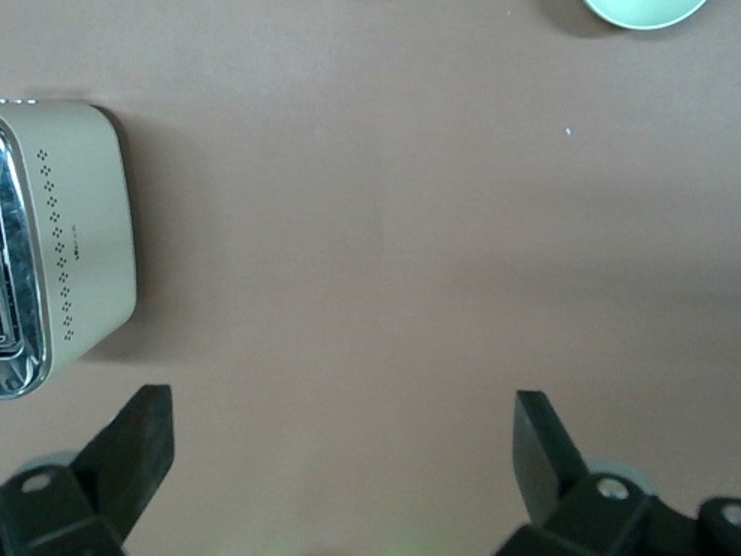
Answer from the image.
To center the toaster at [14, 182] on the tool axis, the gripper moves 0.281 meters left and 0.053 meters up.
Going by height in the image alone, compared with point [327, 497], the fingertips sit higher.
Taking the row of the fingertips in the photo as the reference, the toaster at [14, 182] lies above it.
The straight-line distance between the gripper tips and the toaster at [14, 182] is 0.413 meters.
